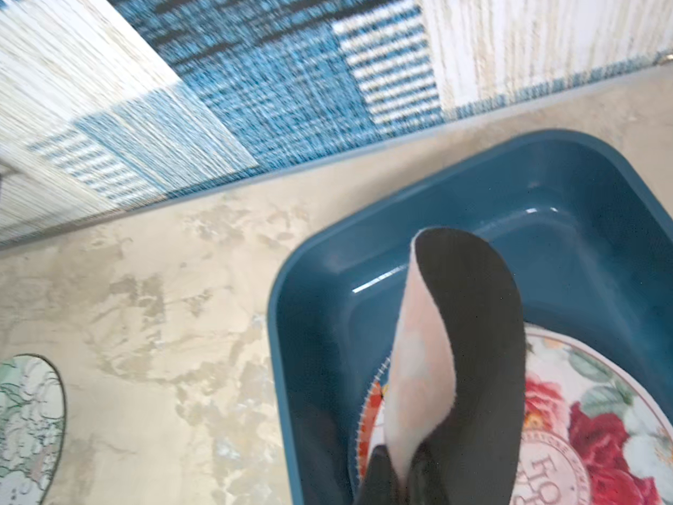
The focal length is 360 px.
| straight-line distance pixel [389, 462] to the rose coaster at [611, 480] | 7.4 inches |
| camera range to pixel [2, 237] | 22.2 inches |
| the storage box at [645, 214] vs pixel [261, 385] farther | pixel [261, 385] |
